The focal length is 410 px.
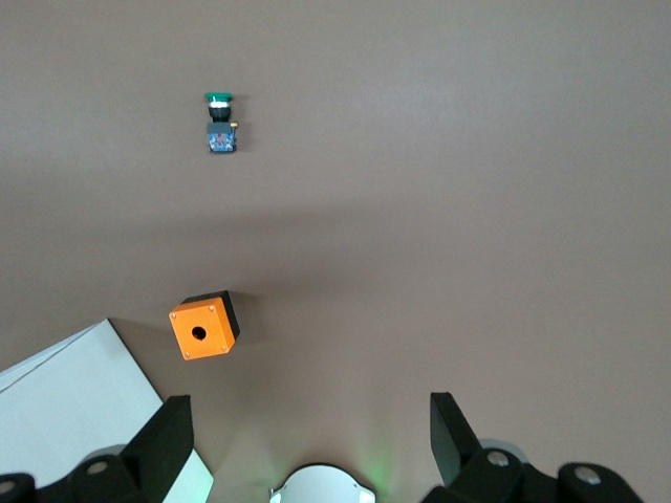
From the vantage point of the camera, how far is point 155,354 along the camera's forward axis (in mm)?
683

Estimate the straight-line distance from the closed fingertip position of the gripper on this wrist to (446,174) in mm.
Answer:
483

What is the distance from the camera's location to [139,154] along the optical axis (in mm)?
597

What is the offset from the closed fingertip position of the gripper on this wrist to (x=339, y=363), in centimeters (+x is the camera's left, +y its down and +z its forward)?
(-1.3, 12.2, 50.7)

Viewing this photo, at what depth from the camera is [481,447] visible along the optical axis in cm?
11.5

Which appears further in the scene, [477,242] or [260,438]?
[260,438]

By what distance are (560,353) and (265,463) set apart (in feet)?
1.781

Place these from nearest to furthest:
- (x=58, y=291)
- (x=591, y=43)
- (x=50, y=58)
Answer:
(x=591, y=43) → (x=50, y=58) → (x=58, y=291)

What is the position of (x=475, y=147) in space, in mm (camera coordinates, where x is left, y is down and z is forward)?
(-194, -150, 571)

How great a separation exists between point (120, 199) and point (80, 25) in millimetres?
242

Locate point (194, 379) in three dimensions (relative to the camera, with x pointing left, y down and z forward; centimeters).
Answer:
(24.6, 21.7, 69.3)

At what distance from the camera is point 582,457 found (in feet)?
2.282

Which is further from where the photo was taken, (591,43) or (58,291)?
(58,291)

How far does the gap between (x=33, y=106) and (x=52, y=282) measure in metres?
0.272

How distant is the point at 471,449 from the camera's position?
0.114 m

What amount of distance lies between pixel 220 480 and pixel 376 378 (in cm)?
36.1

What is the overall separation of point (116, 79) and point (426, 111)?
440mm

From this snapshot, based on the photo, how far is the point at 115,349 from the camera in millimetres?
655

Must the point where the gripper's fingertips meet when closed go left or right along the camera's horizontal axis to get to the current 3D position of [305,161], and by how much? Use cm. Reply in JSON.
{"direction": "left", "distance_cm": 3.6}

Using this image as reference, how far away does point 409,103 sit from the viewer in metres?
0.561

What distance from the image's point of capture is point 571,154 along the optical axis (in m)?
0.567

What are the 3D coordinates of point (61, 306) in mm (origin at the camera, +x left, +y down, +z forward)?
(459, 89, 667)

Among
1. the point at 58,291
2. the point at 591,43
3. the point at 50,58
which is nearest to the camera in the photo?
the point at 591,43

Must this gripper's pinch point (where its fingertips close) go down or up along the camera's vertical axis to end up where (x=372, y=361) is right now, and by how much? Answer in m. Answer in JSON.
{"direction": "down", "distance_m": 0.118}

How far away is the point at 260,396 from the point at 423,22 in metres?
0.626

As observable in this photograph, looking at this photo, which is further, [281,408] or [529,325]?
[281,408]

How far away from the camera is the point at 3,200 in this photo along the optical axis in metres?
0.624
